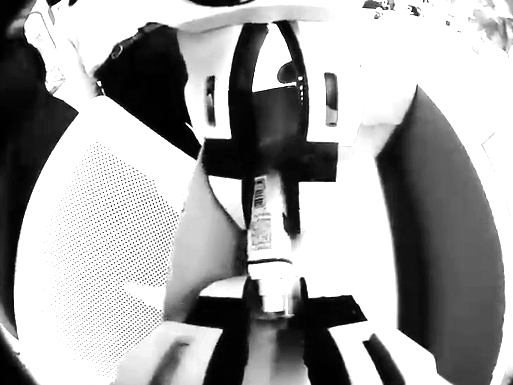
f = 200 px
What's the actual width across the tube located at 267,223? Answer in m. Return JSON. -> {"value_m": 0.029}
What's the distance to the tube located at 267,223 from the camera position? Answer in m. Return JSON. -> {"value_m": 0.130}
